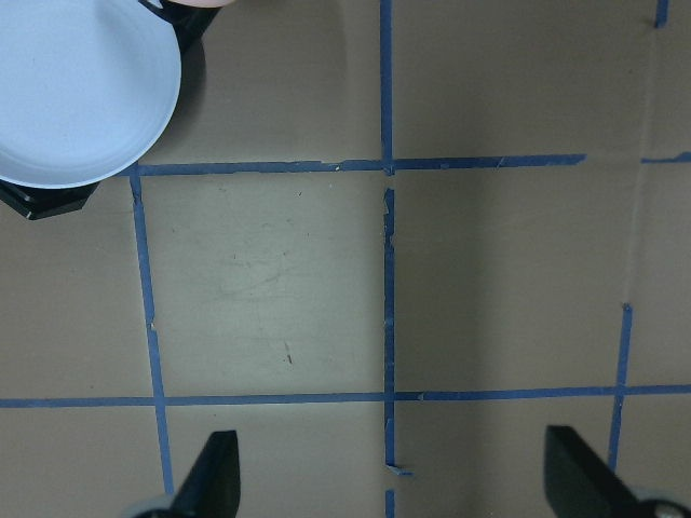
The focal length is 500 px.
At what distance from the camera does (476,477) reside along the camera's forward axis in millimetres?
547

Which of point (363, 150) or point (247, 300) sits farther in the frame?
point (247, 300)

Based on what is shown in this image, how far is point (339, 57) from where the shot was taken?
451 mm

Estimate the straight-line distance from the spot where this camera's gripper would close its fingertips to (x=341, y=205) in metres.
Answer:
0.339

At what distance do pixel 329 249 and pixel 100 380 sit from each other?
276 mm

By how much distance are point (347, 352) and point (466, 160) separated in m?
0.224

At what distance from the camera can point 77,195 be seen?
456mm

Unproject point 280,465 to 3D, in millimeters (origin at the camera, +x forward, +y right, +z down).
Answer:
(543, -74, 222)

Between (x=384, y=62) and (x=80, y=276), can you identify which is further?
(x=80, y=276)

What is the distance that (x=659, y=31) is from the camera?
442 millimetres

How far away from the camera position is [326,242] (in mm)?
488

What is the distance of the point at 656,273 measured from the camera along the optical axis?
495 mm

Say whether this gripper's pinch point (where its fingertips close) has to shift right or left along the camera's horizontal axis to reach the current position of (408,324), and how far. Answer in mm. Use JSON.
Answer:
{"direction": "right", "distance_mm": 49}

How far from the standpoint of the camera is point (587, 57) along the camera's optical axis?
44.8 centimetres

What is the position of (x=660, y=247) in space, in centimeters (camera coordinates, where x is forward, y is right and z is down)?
(48.9, 30.5, -1.3)

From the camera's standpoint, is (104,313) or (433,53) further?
(104,313)

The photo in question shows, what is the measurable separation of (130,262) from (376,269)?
242mm

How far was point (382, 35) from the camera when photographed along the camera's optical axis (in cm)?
44.6

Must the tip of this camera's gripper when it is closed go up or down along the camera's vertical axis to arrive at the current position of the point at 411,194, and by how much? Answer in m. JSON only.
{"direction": "up", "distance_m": 0.121}

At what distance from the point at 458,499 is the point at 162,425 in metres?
0.332

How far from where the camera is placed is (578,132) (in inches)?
18.22

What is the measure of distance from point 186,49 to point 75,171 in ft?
0.475

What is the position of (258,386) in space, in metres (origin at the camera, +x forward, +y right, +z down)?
(0.523, -0.094, 0.131)

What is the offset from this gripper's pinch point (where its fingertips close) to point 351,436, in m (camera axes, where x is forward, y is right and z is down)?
(0.375, -0.009, 0.130)

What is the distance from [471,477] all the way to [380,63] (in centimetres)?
43.9
